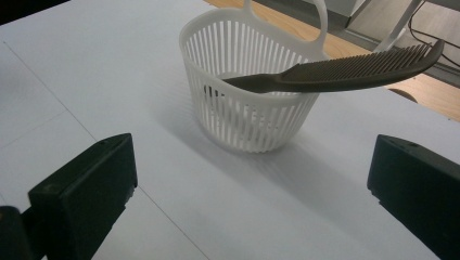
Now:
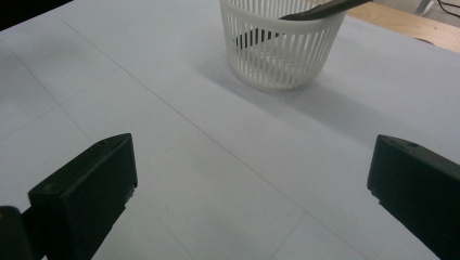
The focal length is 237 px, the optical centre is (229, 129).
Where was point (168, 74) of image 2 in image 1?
[124, 123]
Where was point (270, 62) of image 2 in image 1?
[239, 127]
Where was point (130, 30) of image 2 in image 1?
[86, 62]
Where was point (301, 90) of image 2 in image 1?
[275, 152]
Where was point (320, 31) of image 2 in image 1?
[297, 105]
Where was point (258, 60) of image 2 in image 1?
[226, 123]
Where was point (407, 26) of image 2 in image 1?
hidden
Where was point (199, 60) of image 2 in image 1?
[161, 106]
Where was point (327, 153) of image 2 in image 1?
[301, 240]
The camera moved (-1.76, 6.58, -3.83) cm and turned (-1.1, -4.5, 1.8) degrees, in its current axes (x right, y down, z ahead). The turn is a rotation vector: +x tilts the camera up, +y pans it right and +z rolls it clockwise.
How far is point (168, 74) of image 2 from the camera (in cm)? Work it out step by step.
Same point in image 1: (124, 123)
Lens distortion: small
Without the rotation = (124, 123) rotated by (1.1, 4.5, -1.8) degrees = (145, 122)
Shift in y = 122 - 74 = 48 px
Pixels from centre = 122 - 129 = -7 px
Depth = (focal length × move down - pixels from centre × move ahead) / shift = (237 × 6.58 - (-7) × (-3.83)) / 48 = (1559.46 - 26.81) / 48 = 1532.65 / 48 = 31.9 cm
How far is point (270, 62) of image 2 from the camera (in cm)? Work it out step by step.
Same point in image 1: (239, 127)
Lens distortion: small
Without the rotation = (239, 127) rotated by (1.1, 4.5, -1.8) degrees = (258, 122)
Shift in y = 122 - 62 = 60 px
Pixels from centre = 122 - 129 = -7 px
Depth = (focal length × move down - pixels from centre × move ahead) / shift = (237 × 6.58 - (-7) × (-3.83)) / 60 = (1559.46 - 26.81) / 60 = 1532.65 / 60 = 25.5 cm
